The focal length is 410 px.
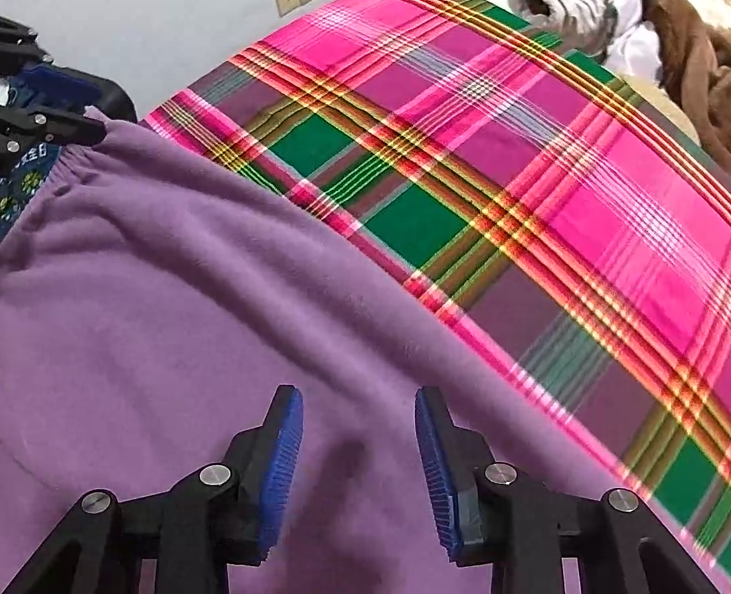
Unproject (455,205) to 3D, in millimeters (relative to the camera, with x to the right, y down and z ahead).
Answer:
(45, -45, 197)

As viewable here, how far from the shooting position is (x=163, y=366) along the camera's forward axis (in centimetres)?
17.5

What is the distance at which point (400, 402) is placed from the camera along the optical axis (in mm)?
162

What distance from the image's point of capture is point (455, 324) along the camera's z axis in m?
0.18

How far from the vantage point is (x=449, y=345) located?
16.5 centimetres

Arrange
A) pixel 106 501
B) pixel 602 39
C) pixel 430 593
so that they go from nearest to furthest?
pixel 106 501 < pixel 430 593 < pixel 602 39

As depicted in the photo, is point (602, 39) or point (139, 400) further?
point (602, 39)

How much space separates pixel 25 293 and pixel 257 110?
18.7 centimetres

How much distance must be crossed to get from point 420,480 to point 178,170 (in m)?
0.20

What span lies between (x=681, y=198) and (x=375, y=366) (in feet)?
0.69

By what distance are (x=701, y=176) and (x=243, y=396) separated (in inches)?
11.93

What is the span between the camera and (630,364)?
0.537ft

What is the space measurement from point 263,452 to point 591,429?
0.14 m

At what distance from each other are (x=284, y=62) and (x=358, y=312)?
0.620 feet

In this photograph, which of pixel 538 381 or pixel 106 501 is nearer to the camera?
pixel 106 501

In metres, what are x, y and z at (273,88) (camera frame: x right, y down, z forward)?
(-0.059, -0.134, 0.236)

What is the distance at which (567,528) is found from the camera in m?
0.06

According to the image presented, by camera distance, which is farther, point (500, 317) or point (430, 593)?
point (500, 317)

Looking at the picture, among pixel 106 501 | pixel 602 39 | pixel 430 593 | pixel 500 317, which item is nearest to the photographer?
pixel 106 501

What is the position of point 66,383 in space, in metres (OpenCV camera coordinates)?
(-0.158, 0.046, 0.173)

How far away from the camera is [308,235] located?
187 mm

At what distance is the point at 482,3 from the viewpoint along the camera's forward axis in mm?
263

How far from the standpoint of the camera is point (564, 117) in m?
0.21
